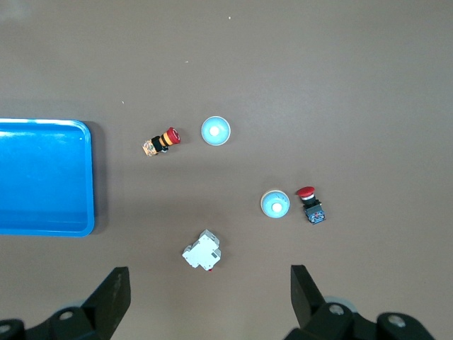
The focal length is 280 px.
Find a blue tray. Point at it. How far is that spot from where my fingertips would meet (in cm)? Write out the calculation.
Where the fingertips would meet: at (210, 270), depth ~ 16.4 cm
Blue tray: at (46, 168), depth ~ 62.9 cm
Ahead = object depth - fingertip depth = 62.9 - 16.4 = 46.5 cm
Right of the fingertips ~ -41.1 cm
Down from the fingertips ~ -6.7 cm
Straight-line distance = sqrt(ahead**2 + right**2 + down**2) = sqrt(46.5**2 + (-41.1)**2 + (-6.7)**2) = 62.4 cm
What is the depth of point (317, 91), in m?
0.589
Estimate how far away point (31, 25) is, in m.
0.589
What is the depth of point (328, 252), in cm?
63.6
